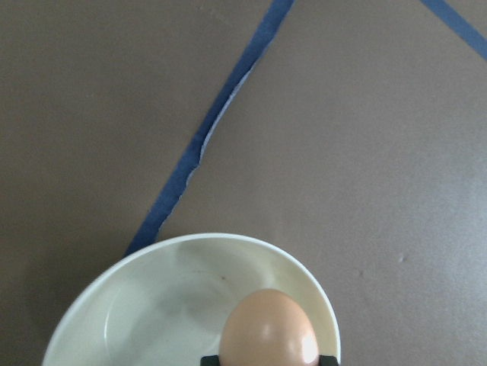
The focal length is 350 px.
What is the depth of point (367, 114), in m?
0.203
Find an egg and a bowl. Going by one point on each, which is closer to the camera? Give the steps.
Egg: pixel (268, 331), depth ~ 15.4 cm
Bowl: pixel (157, 309), depth ~ 18.1 cm
Comparison: 15.4 < 18.1
Answer: egg
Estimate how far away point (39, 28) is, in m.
0.158
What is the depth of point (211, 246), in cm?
18.3
